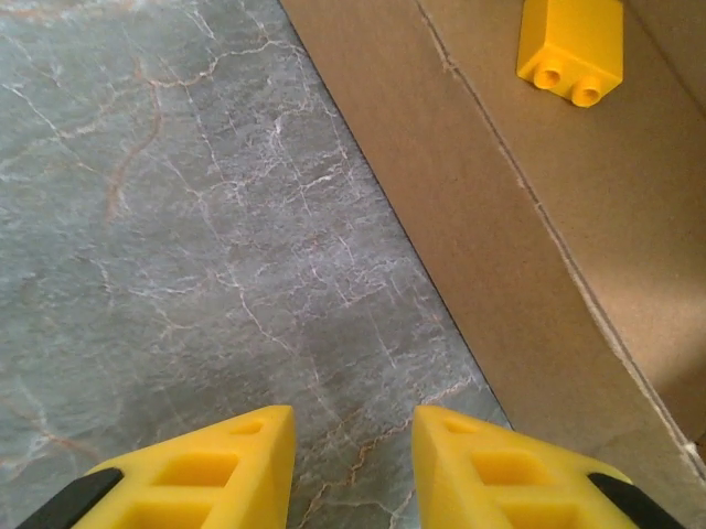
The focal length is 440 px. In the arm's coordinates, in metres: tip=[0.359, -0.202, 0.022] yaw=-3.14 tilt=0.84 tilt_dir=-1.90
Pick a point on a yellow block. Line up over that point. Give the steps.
Yellow block: pixel (569, 50)
Where the gripper would land: (338, 424)
Offset right in the image ≈ 0.075 m
Offset up in the image ≈ 0.118 m
Image right, in the arm's axes = (cos(yaw), sin(yaw)) = (cos(-3.14), sin(-3.14)) = (-1.000, -0.002)
Image up, in the arm's axes = (-sin(yaw), cos(yaw)) = (0.002, -1.000)
Move = offset right · image right + offset up · image up = 0.075 · (-1.000, -0.002) + 0.118 · (0.002, -1.000) = (-0.075, -0.118) m
Goal = tip + move = (0.359, -0.202) + (-0.075, -0.118) = (0.284, -0.320) m
Length of the move = √((-0.075)² + (-0.118)²) = 0.140 m
Lined up to begin with (within 0.02 m)? 0.140 ≥ 0.02, so no
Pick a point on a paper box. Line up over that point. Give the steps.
Paper box: pixel (496, 243)
Where the gripper would land: (338, 424)
Offset right in the image ≈ 0.023 m
Offset up in the image ≈ 0.036 m
Image right, in the arm's axes = (cos(yaw), sin(yaw)) = (cos(-3.14), sin(-3.14)) = (-1.000, -0.002)
Image up, in the arm's axes = (-sin(yaw), cos(yaw)) = (0.002, -1.000)
Move = offset right · image right + offset up · image up = 0.023 · (-1.000, -0.002) + 0.036 · (0.002, -1.000) = (-0.023, -0.036) m
Goal = tip + move = (0.359, -0.202) + (-0.023, -0.036) = (0.336, -0.238) m
Length of the move = √((-0.023)² + (-0.036)²) = 0.043 m
Lined up to begin with (within 0.02 m)? 0.043 ≥ 0.02, so no
